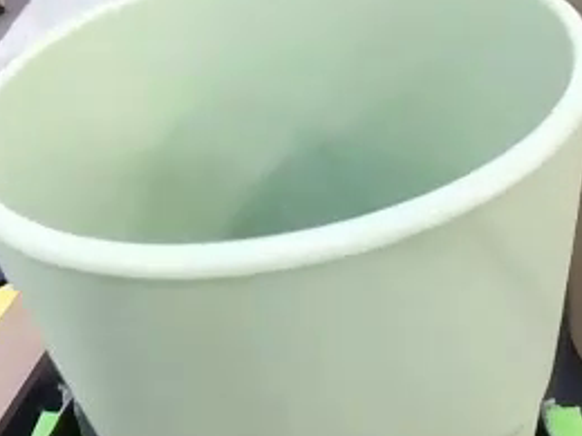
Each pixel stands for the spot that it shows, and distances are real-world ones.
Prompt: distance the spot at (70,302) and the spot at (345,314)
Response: 30 millimetres.

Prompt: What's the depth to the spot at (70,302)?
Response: 85 millimetres.

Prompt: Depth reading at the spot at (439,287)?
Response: 78 millimetres.

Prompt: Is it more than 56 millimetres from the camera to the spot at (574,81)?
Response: Yes.

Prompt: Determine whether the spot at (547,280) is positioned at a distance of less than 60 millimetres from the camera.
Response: No.

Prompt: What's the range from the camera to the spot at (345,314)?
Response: 77 millimetres.

